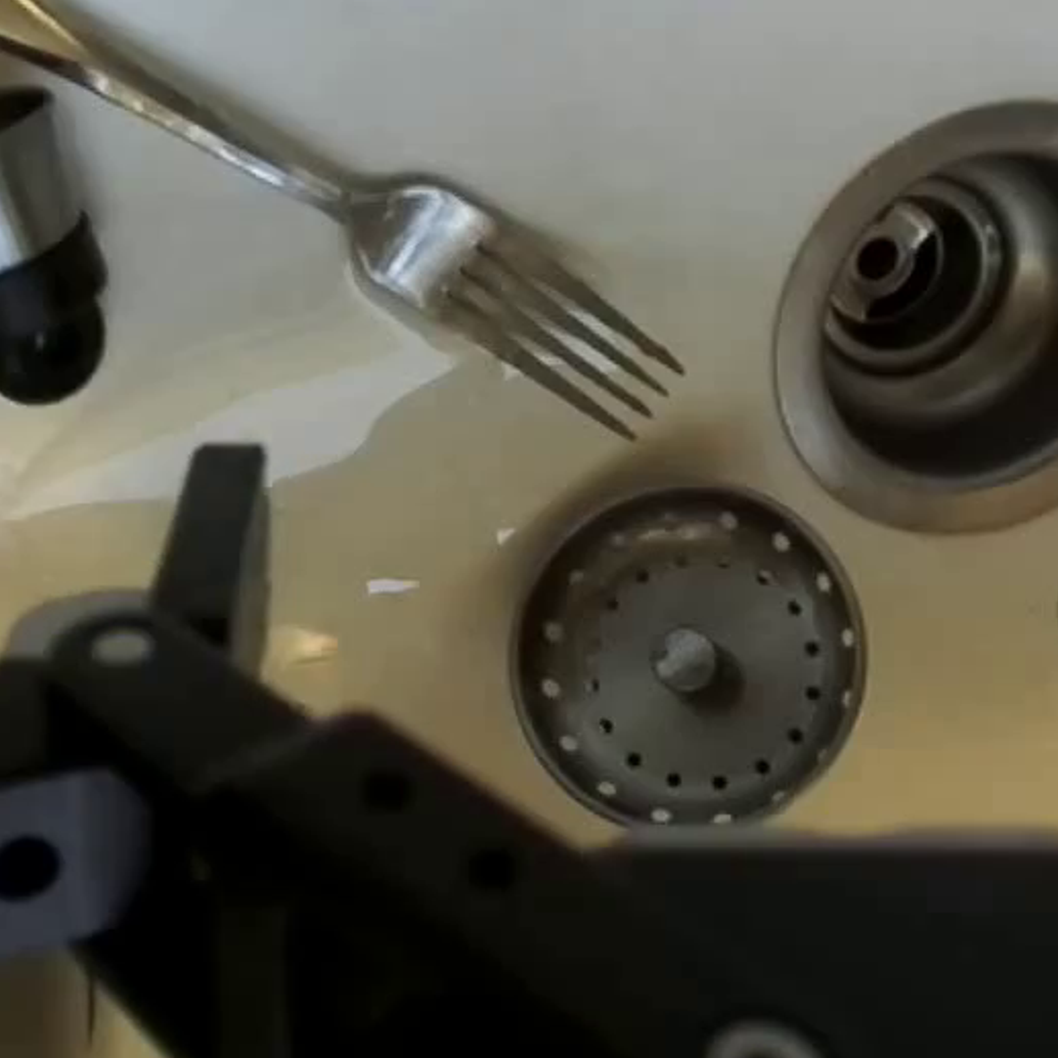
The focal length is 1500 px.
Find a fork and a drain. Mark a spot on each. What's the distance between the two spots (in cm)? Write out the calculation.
Fork: pixel (457, 265), depth ≈ 33.2 cm
Drain: pixel (692, 619), depth ≈ 34.5 cm
Difference in the image plane ≈ 9.8 cm
Depth difference = 34.5 - 33.2 = 1.3 cm
Total distance = √(difference in the image plane² + depth difference²) = √(9.8² + 1.3²) = 9.9 cm
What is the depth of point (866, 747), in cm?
40.5
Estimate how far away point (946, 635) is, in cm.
39.6
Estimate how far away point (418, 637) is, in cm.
36.6
